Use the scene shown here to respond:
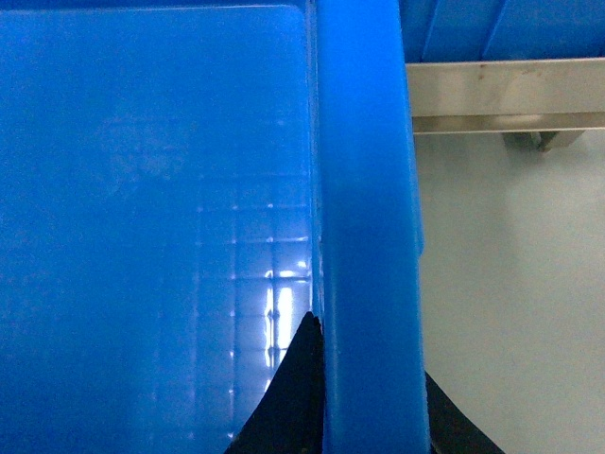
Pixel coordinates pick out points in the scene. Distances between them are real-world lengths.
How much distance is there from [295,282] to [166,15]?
0.207 m

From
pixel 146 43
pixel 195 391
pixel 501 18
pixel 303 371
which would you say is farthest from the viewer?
pixel 501 18

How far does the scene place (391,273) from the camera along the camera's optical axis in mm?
65

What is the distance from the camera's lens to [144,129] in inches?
9.64

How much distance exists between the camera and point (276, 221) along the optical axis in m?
0.233

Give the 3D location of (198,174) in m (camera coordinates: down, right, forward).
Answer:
(-0.038, -0.069, 0.238)

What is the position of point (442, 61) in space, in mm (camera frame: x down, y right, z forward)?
(-188, 145, 409)

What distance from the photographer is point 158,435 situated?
0.200 metres

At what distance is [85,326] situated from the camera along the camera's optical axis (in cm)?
21.6

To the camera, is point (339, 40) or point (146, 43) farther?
point (146, 43)

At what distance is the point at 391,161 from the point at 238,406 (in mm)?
183

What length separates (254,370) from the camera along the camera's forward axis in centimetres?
21.2

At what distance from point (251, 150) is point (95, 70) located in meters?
0.124

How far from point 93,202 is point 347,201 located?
0.220 metres

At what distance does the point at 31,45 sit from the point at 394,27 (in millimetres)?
295

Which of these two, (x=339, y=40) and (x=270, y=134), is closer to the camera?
(x=339, y=40)

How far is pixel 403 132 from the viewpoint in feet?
0.230

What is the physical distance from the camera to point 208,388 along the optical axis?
8.11 inches

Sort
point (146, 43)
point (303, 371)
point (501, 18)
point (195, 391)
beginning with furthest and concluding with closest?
point (501, 18)
point (146, 43)
point (195, 391)
point (303, 371)

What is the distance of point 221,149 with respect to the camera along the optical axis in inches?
9.53

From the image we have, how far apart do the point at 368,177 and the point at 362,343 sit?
0.029 m

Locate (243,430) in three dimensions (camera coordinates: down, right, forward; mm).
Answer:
(31, -11, 61)

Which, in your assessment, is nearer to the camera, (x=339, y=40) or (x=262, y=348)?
(x=339, y=40)
